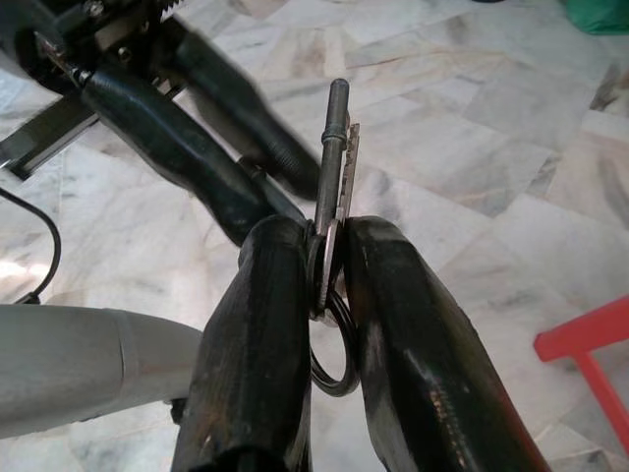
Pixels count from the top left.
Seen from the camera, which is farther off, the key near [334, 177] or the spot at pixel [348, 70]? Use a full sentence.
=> Of the key near [334, 177] and the spot at pixel [348, 70], the one with the larger depth is the spot at pixel [348, 70].
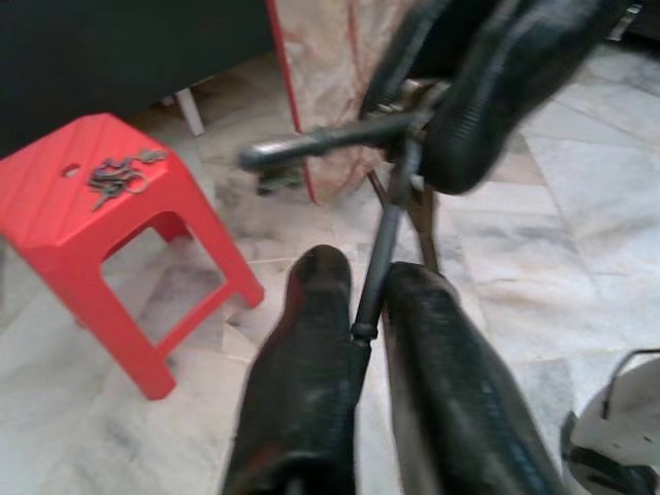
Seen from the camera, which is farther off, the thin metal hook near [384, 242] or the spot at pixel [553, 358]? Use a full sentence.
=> Of the thin metal hook near [384, 242] and the spot at pixel [553, 358], the one with the larger depth is the spot at pixel [553, 358].
